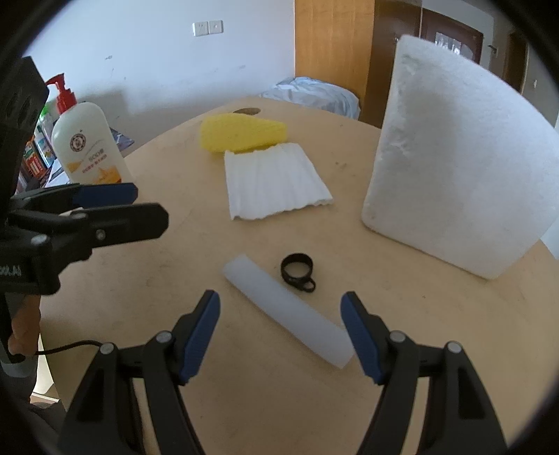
Using depth, how far is the spot at (191, 146) from the spot at (406, 120)?
Approximately 29.2 cm.
Using depth, how far is the spot at (170, 276) from the spot at (194, 209)?
Approximately 7.4 cm.
Using depth, how far is the spot at (335, 199) from the spot at (185, 358)?
Approximately 18.5 cm.
Estimate how far from the lens the spot at (285, 254) is.
Looks like 16.7 cm.
